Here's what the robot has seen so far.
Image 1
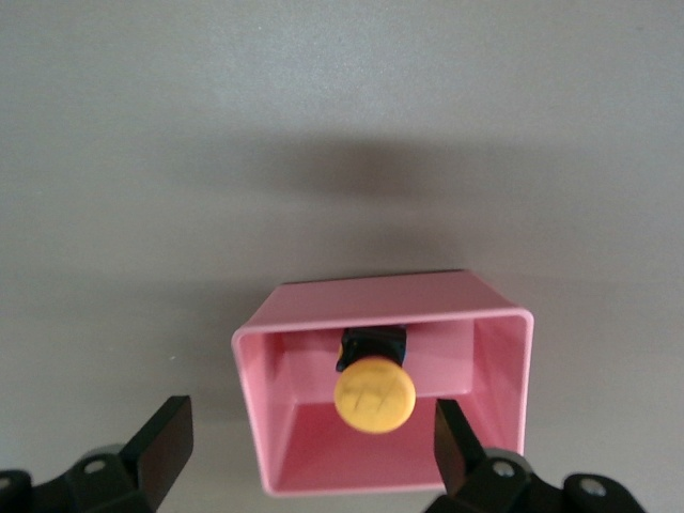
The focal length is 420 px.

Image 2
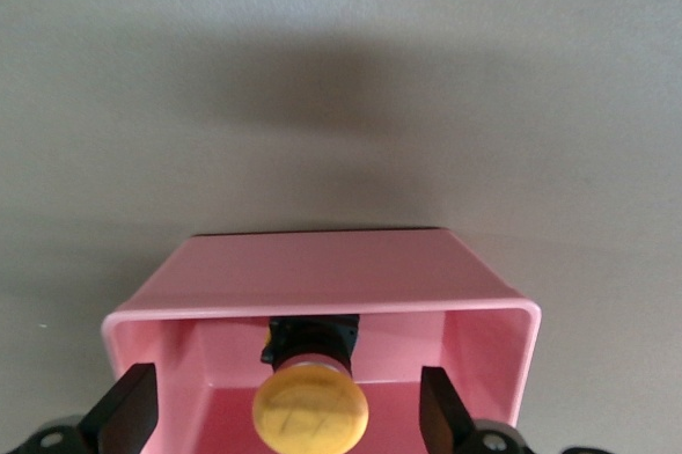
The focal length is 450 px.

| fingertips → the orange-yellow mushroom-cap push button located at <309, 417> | 0.8 inches |
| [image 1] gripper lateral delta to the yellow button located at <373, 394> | 1.0 inches to the right |
